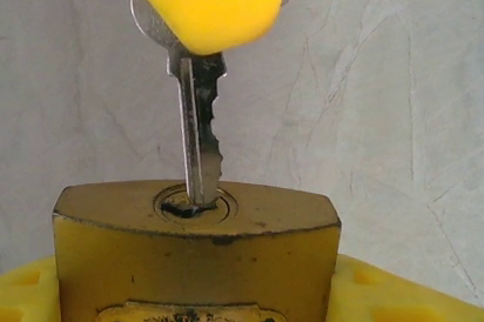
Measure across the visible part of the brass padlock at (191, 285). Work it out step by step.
Real span ≈ 4.4 cm
Edges: (59, 285), (329, 285)
Span in pixels = 329 - 59 = 270 px
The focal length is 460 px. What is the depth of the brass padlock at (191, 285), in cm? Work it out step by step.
Depth = focal length × real span / span in pixels = 460 × 4.4 / 270 = 7.5 cm
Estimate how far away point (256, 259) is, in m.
0.070
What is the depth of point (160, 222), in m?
0.072
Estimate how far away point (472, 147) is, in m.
0.286
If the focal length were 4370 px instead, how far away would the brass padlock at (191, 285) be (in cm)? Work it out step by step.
Depth = focal length × real span / span in pixels = 4370 × 4.4 / 270 = 71.2 cm
